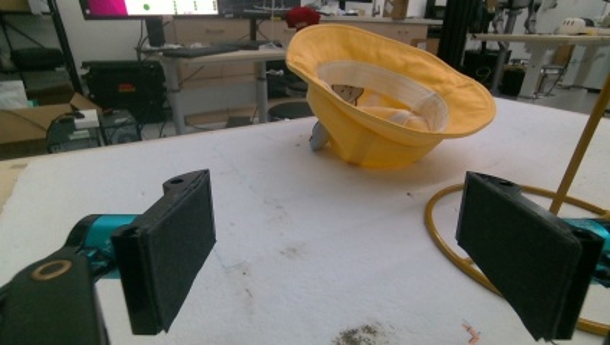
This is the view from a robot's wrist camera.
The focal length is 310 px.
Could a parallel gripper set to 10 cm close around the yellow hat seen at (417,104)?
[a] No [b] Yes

a

